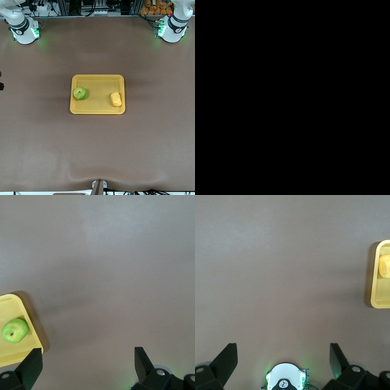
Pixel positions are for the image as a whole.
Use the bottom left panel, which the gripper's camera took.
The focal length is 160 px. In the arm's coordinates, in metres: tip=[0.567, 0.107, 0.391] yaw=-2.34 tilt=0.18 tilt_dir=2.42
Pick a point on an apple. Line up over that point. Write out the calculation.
Apple: pixel (14, 330)
Spot straight below the gripper: (93, 277)
Offset right in the image ≈ -0.261 m
Offset up in the image ≈ -0.158 m
Image right, in the arm's axes = (cos(yaw), sin(yaw)) = (cos(-2.34), sin(-2.34)) = (-0.696, -0.718)
Image up, in the arm's axes = (-sin(yaw), cos(yaw)) = (0.718, -0.696)
Move = offset right × image right + offset up × image up = -0.261 × (-0.696, -0.718) + (-0.158) × (0.718, -0.696) = (0.068, 0.297) m
Goal = tip + move = (0.567, 0.107) + (0.068, 0.297) = (0.635, 0.404) m
Length of the move = √(0.068² + 0.297²) = 0.305 m
Already lined up (within 0.02 m)? 0.305 ≥ 0.02, so no
